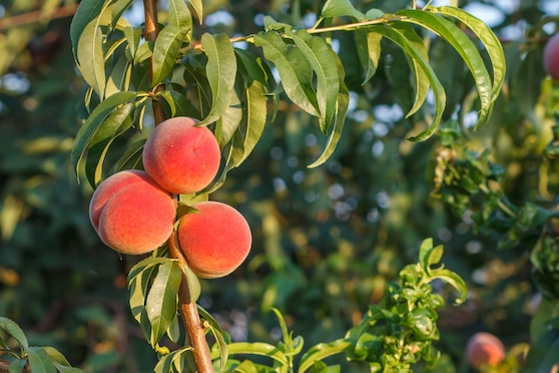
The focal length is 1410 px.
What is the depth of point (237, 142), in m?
1.212
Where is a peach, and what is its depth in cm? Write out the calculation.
Position in the image: (132, 213)
Opposite edges: (96, 189), (168, 236)
Span in pixels = √((168 − 96)² + (236 − 189)²) = 86 px
Actual span ≈ 6.9 cm
Depth = focal length × actual span ÷ span in pixels = 1410 × 6.9 ÷ 86 = 113.1 cm
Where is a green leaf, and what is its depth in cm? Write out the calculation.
Position in the image: (461, 49)
Opposite edges: (418, 10), (493, 100)
Span in pixels = √((493 − 418)² + (100 − 10)²) = 117 px
Actual span ≈ 9.8 cm
Depth = focal length × actual span ÷ span in pixels = 1410 × 9.8 ÷ 117 = 118.1 cm
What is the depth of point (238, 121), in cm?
118.3
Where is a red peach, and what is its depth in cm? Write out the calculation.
Position in the image: (214, 239)
Opposite edges: (210, 202), (217, 277)
Span in pixels = √((217 − 210)² + (277 − 202)²) = 75 px
Actual span ≈ 6.1 cm
Depth = focal length × actual span ÷ span in pixels = 1410 × 6.1 ÷ 75 = 114.7 cm
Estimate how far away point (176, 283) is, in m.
1.113
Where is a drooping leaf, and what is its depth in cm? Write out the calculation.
Position in the image: (428, 72)
Opposite edges: (397, 29), (439, 123)
Span in pixels = √((439 − 397)² + (123 − 29)²) = 103 px
Actual span ≈ 8.5 cm
Depth = focal length × actual span ÷ span in pixels = 1410 × 8.5 ÷ 103 = 116.4 cm
